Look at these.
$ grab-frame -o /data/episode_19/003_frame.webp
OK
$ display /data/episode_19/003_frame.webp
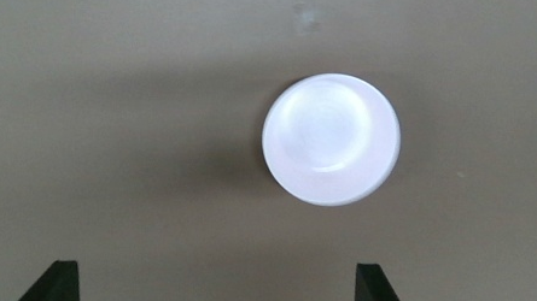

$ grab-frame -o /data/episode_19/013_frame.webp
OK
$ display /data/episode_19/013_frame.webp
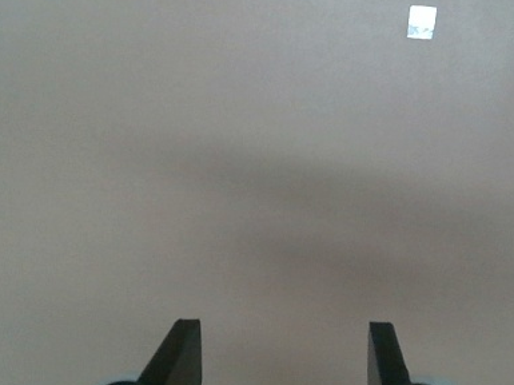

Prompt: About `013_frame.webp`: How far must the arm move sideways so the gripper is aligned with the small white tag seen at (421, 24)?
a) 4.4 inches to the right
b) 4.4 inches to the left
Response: a

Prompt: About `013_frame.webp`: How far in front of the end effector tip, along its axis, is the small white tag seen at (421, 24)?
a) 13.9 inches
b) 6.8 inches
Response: a

